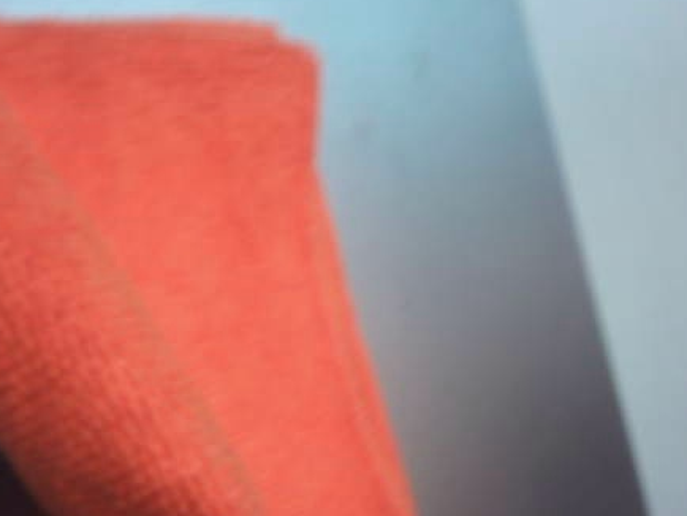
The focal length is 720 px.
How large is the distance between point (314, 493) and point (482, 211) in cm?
11.6

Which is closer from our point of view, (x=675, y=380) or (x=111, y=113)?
(x=111, y=113)

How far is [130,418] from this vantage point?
116 millimetres

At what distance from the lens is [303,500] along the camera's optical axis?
0.629 ft

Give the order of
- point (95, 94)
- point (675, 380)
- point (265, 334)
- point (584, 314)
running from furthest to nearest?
point (675, 380) > point (584, 314) > point (265, 334) > point (95, 94)

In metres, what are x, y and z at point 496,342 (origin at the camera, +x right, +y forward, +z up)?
(0.053, 0.250, -0.029)

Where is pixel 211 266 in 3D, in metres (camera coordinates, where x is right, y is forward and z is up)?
(-0.034, 0.181, -0.002)

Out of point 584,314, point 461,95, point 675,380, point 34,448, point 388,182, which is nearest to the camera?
point 34,448

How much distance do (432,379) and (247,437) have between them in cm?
7.4

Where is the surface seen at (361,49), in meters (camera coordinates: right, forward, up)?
(0.006, 0.236, 0.066)

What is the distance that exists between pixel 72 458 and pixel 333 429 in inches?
3.79

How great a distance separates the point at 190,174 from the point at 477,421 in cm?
12.9

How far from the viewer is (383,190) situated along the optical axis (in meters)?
0.232

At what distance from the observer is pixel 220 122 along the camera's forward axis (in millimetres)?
185

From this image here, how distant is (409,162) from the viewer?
240 millimetres

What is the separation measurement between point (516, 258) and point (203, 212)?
128 millimetres

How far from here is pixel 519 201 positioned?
0.882 feet

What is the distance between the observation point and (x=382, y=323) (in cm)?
22.4

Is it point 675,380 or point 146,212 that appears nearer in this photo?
point 146,212

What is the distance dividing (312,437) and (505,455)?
0.277 feet

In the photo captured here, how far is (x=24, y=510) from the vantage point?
170mm

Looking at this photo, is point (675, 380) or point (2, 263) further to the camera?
point (675, 380)

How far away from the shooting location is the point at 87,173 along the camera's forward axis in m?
0.167
